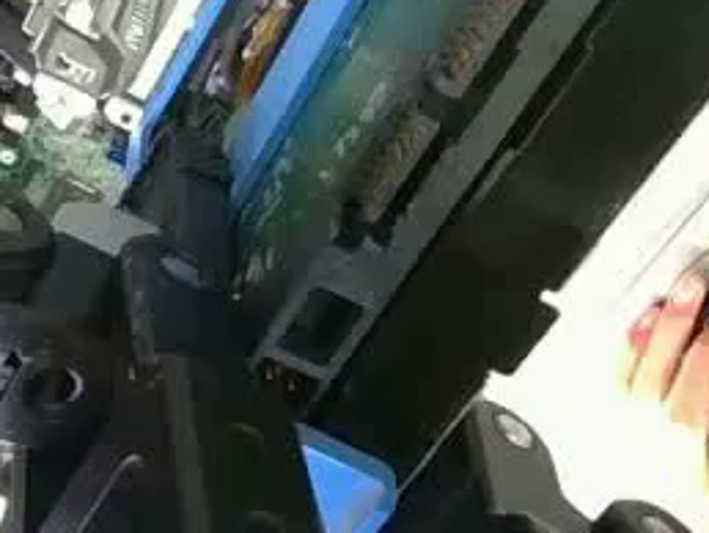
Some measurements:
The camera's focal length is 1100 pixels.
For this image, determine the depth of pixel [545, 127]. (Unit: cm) 11 cm
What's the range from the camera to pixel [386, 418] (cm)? 13 cm
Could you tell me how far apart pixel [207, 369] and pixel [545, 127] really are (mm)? 42 mm
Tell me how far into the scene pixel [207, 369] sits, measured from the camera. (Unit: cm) 9 cm
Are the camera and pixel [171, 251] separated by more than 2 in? yes
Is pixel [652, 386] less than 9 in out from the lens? no
